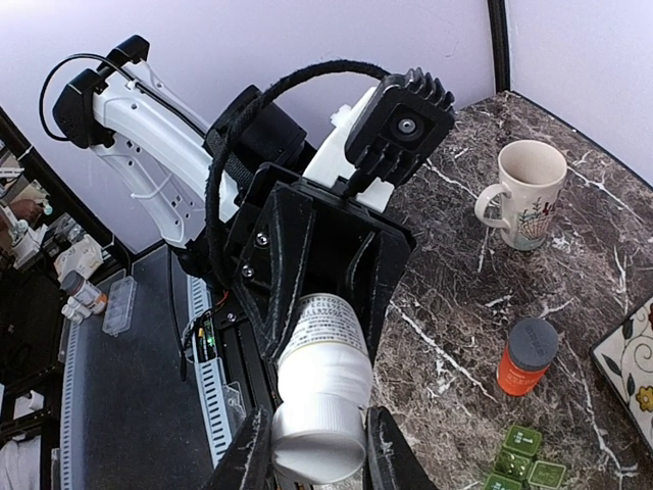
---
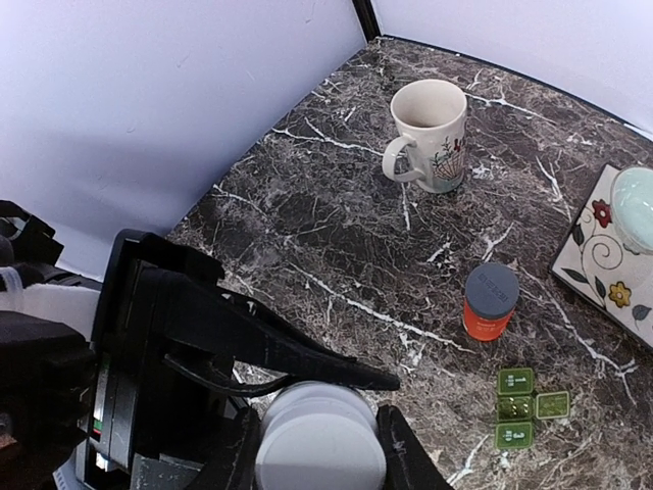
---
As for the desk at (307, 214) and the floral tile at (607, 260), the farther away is the desk.
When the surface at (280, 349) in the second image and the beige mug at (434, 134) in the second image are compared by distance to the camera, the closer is the surface at (280, 349) in the second image.
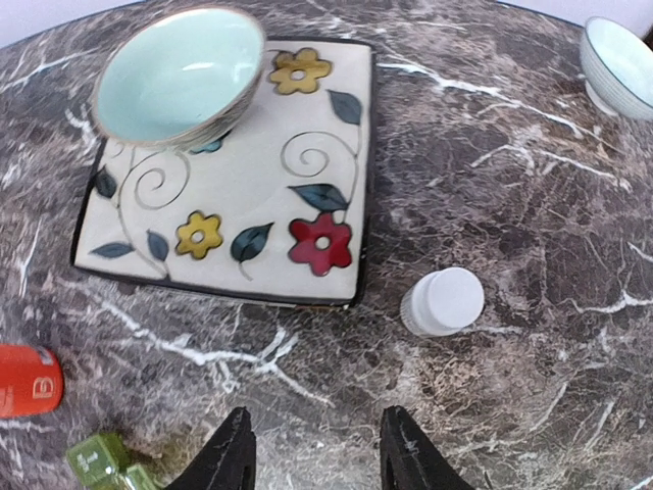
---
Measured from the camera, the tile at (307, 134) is 23 centimetres away.
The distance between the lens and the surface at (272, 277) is 20 centimetres.
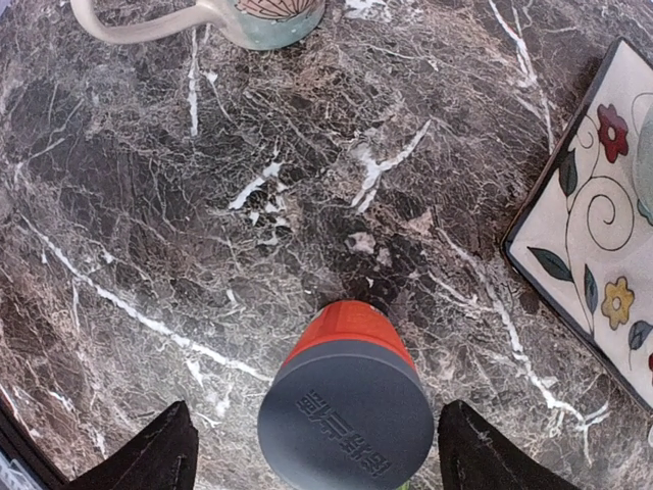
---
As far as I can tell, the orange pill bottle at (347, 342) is 10 centimetres from the camera.
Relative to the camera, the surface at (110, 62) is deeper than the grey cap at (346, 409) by 12 centimetres.
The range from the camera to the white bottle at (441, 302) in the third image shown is 15 centimetres.
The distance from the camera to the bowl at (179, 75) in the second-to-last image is 22 centimetres.
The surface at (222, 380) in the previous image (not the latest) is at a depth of 20 centimetres.
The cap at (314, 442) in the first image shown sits 8 centimetres from the camera.
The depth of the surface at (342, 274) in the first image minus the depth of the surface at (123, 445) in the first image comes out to -27 centimetres.
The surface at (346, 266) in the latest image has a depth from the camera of 20 centimetres.
